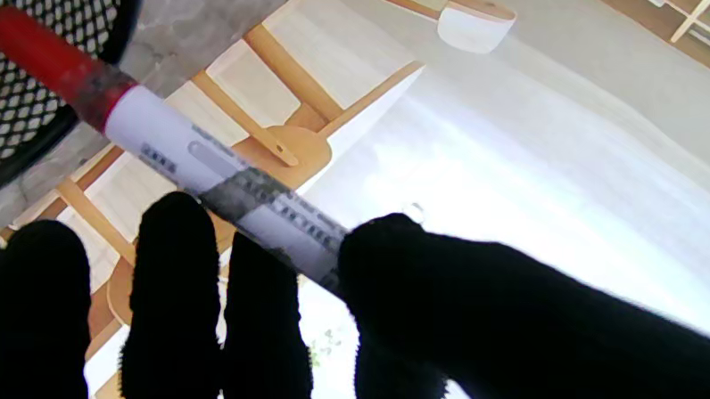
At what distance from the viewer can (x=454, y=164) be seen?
1.080 ft

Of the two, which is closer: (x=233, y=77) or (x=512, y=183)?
(x=512, y=183)

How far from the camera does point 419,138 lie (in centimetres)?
33.7

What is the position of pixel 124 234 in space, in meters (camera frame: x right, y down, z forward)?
(-0.153, 0.023, 0.303)

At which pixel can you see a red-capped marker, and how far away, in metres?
(202, 161), 0.093 metres

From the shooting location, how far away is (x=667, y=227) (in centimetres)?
32.1

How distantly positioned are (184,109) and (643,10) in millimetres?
337

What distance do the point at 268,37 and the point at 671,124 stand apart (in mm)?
278

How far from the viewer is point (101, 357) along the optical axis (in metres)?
0.273

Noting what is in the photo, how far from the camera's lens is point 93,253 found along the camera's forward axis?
0.983 ft

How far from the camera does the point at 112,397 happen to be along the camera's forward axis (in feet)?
0.873

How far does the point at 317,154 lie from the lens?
1.065ft

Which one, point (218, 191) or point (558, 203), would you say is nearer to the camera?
point (218, 191)

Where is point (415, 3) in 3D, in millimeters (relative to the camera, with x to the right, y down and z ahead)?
(43, -148, 389)

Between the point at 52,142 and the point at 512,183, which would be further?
the point at 512,183

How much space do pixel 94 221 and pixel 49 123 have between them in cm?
23.0

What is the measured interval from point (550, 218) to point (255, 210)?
26.4 centimetres

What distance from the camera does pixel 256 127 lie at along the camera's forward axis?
333 mm
